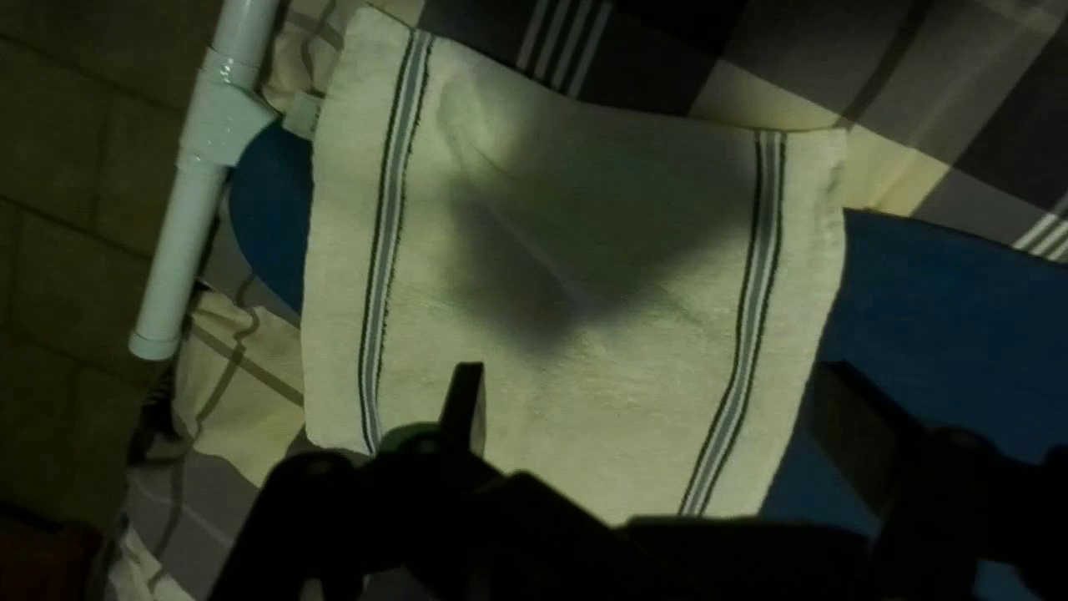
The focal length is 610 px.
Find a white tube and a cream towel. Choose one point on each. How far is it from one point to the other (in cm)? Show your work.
White tube: at (193, 200), depth ≈ 41.8 cm
Cream towel: at (576, 392), depth ≈ 36.7 cm
Offset across the image ≈ 28.6 cm
Depth offset = 41.8 - 36.7 = 5.1 cm
Straight-line distance = sqrt(offset across the image^2 + depth offset^2) = sqrt(28.6^2 + 5.1^2) = 29.1 cm
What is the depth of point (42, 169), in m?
1.146
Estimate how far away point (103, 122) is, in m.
1.098
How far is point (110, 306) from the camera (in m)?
1.258
